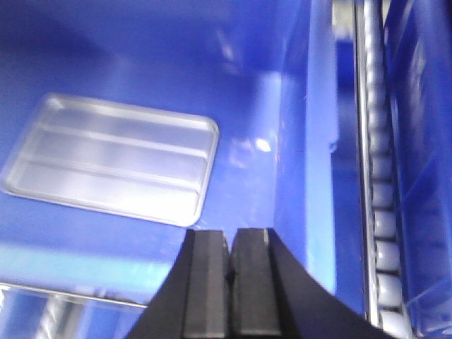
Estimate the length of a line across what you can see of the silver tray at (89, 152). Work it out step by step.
Physical span: about 26.3 cm
Endpoints: (19, 139), (210, 175)
Span in pixels = sqrt((210 - 19)^2 + (175 - 139)^2) = 194 px
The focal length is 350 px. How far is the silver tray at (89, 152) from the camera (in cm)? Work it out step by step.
Distance = focal length * physical span / span in pixels = 350 * 26.3 / 194 = 47.4 cm
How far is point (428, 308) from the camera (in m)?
0.322
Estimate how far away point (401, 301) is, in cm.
37.1
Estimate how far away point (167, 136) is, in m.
0.472
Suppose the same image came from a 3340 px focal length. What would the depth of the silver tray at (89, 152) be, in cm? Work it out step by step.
Distance = focal length * physical span / span in pixels = 3340 * 26.3 / 194 = 452.8 cm
